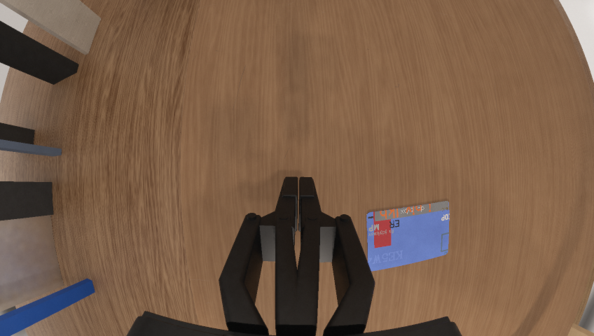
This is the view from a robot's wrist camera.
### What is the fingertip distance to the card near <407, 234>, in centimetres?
approximately 10.7 cm

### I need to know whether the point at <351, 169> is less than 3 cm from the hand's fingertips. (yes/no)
no

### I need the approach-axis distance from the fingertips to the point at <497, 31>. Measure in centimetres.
approximately 10.4 cm

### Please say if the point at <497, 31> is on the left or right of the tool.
right

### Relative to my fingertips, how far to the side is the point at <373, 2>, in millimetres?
right 81 mm

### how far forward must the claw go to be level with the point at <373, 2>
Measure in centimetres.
approximately 9.8 cm

